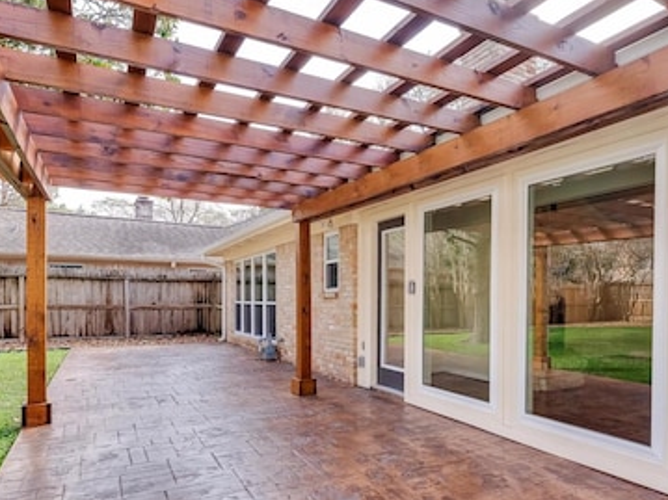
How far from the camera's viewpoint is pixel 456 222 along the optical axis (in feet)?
17.5

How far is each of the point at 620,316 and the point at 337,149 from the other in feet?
9.99

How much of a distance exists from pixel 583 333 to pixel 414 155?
308 cm

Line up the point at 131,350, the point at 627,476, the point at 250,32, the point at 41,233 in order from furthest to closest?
the point at 131,350 → the point at 41,233 → the point at 627,476 → the point at 250,32

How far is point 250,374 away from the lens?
827 cm

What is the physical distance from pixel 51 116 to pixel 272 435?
2.98 metres

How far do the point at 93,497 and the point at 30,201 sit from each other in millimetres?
3202

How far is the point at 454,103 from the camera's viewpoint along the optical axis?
392 centimetres

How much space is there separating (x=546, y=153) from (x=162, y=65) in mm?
2798

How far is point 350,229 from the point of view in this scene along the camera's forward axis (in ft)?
24.5

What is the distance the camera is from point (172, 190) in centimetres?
620

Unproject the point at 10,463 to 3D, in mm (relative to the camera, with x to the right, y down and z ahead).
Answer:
(-2380, 1626, 4109)

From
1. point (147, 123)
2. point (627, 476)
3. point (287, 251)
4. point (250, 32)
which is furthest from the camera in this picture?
point (287, 251)

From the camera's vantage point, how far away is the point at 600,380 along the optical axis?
20.5 feet

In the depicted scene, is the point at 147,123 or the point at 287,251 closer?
the point at 147,123

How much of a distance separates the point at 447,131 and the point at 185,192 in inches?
137

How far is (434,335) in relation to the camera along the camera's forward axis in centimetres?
559

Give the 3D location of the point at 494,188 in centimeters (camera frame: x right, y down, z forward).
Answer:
(149, -55, 467)

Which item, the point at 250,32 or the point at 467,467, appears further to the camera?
the point at 467,467

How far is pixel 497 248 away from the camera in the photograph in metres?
4.53

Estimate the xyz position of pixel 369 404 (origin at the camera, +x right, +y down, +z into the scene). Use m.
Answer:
(0.43, 1.80, 5.83)

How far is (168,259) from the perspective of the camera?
17269 millimetres

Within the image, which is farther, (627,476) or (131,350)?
(131,350)
